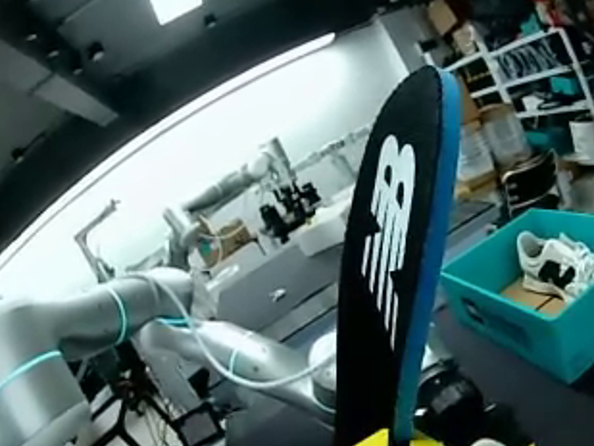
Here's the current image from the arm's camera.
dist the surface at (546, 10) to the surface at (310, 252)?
Approx. 2.7 m.
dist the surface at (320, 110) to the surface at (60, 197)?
Approx. 3.4 m.
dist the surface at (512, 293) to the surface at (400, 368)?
Approx. 0.9 m.
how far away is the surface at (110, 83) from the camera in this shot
Approx. 4.4 m.
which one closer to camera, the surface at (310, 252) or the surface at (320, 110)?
The surface at (310, 252).
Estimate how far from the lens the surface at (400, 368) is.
Approx. 0.1 m.
